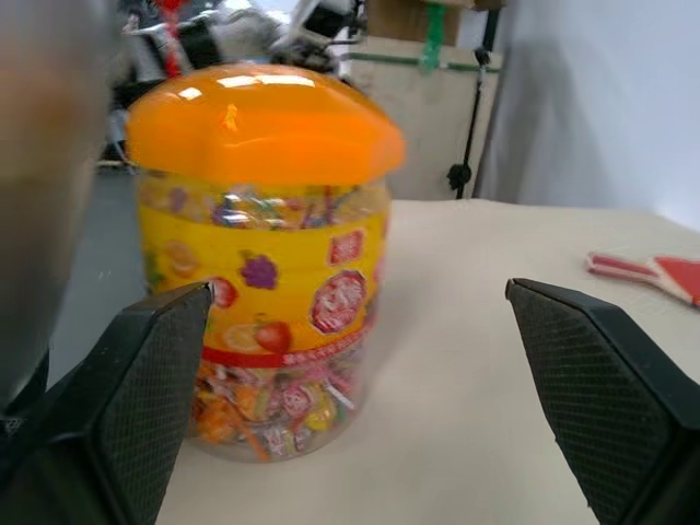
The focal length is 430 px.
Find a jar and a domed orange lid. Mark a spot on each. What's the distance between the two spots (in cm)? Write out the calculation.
Jar: pixel (260, 159), depth ≈ 17.3 cm
Domed orange lid: pixel (242, 123), depth ≈ 17.5 cm
Offset across the image ≈ 1.7 cm
Depth offset = 17.5 − 17.3 = 0.2 cm
Distance = √(offset across the image² + depth offset²) = √(1.7² + 0.2²) = 1.7 cm
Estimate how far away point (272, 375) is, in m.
0.222
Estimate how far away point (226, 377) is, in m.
0.222
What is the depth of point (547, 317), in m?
0.086
